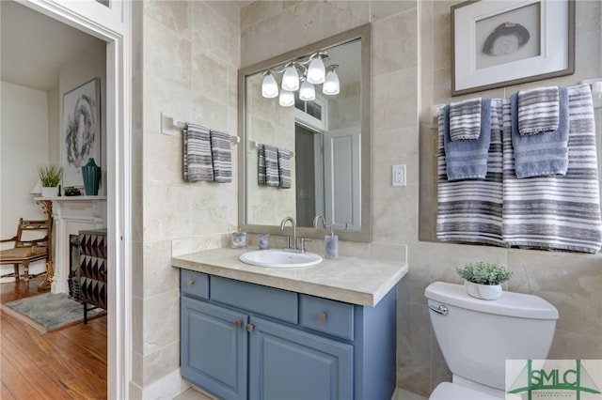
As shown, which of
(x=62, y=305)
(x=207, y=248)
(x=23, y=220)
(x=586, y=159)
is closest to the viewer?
(x=586, y=159)

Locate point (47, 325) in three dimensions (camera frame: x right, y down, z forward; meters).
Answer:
(-2.23, 1.11, 2.57)

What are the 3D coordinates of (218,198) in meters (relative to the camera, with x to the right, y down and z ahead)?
(-0.57, -0.01, 2.01)

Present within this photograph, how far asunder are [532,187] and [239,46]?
2.08 m

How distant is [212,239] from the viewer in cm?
197

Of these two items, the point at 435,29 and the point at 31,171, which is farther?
the point at 31,171

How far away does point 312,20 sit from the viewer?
1891 mm

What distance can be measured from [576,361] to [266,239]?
1.61m

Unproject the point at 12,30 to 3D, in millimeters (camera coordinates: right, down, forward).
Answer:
(-2584, -1522, 2621)

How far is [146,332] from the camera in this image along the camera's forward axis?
1583mm

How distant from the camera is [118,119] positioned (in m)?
1.60

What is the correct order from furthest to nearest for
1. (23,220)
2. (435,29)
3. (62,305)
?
(23,220) → (62,305) → (435,29)

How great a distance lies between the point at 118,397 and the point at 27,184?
3957mm

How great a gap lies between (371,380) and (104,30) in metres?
2.13

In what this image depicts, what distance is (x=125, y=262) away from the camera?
1.61 meters

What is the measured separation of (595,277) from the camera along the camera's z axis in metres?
1.19

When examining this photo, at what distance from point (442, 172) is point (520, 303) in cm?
65

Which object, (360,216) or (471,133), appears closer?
(471,133)

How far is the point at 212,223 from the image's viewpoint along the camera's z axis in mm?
1967

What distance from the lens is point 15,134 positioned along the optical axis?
397 centimetres

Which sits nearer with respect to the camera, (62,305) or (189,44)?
(189,44)

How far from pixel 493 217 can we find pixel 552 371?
70 cm

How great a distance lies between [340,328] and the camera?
115 centimetres
